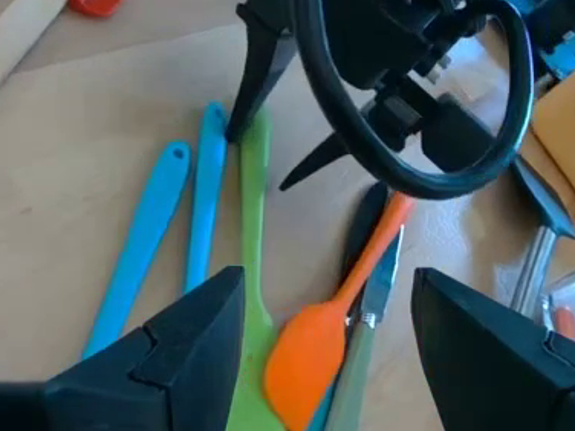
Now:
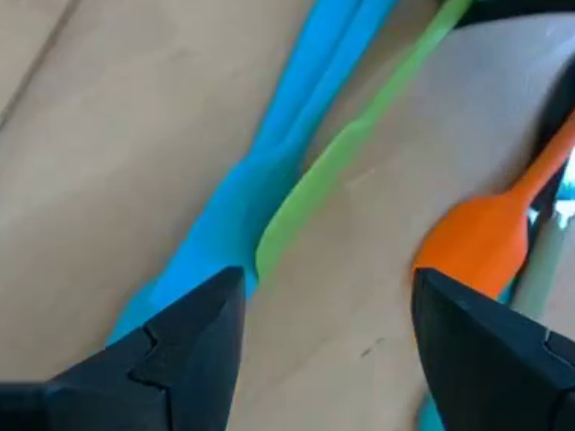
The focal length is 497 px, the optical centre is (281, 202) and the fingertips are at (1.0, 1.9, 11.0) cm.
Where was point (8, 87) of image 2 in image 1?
out of view
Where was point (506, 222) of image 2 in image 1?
[331, 327]
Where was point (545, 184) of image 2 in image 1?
[355, 294]
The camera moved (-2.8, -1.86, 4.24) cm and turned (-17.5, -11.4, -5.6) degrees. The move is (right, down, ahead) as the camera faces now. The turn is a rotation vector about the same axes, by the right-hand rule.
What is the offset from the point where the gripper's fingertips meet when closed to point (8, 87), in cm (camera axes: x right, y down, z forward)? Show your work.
In image 1: out of view, so can't triangulate
Depth by eye ≈ 15.6 cm
Right of the camera = (x − centre x) × depth / focal length = (8 − 281) × 15.6 / 497 = -8.6 cm
Down from the camera = (y − centre y) × depth / focal length = (87 − 202) × 15.6 / 497 = -3.6 cm
Offset = (right, down, depth) − fingertips = (-8.6, -3.6, 15.6) − (1.0, 1.9, 11.0) = (-9.6, -5.5, 4.6) cm
Between the fingers? no
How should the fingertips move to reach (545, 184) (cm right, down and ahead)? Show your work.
In image 1: (355, 294)
Lens distortion: small
With the camera's turn undone = (355, 294) rotated by (17.5, 11.4, 5.6) degrees = (457, 153)
Shift in x = 457 − 545 = -88 px
Pixels from centre = 457 − 281 = 176 px
Depth = (focal length × move right − pixels from centre × move ahead) / shift = (497 × (-2.8) − 176 × 4.24) / (-88) = (-1391.6 − 746.24) / (-88) = -2137.84 / (-88) = 24.3 cm
Right of the camera = (x − centre x) × depth / focal length = (545 − 281) × 24.3 / 497 = 12.9 cm
Down from the camera = (y − centre y) × depth / focal length = (184 − 202) × 24.3 / 497 = -0.9 cm
Offset = (right, down, depth) − fingertips = (12.9, -0.9, 24.3) − (1.0, 1.9, 11.0) = (11.9, -2.8, 13.3) cm
Between the fingers? no
